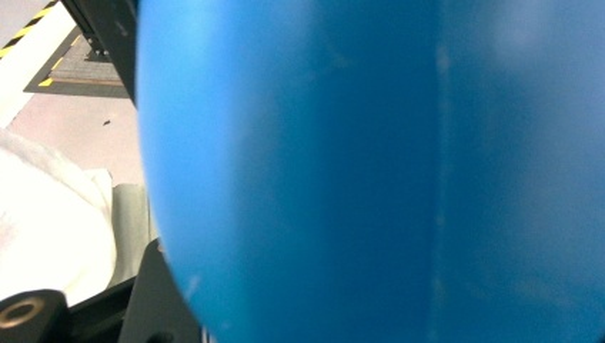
how far is the spot near (371, 172) from the spot at pixel (106, 249) in real life
(in inches) Leave out the unit.
13
Of the spot at pixel (50, 86) and the spot near (371, 172), is the latter farther from the camera?
No
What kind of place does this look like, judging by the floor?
It looks like an indoor work area with a pale floor and some yellow-and-black striped marking.
From where this photo was taken, how far away is the spot at pixel (120, 240) (inches)? Leave out the unit.
13
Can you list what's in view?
A blue rounded object, a white bulging item, black gripper parts, a dark-edged mat, striped marking and the floor
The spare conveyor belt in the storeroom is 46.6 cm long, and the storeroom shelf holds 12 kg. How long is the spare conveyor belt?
46.6 cm
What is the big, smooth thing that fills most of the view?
It is a glossy blue rounded object with a faint seam running down it, too close to the camera to identify for sure.
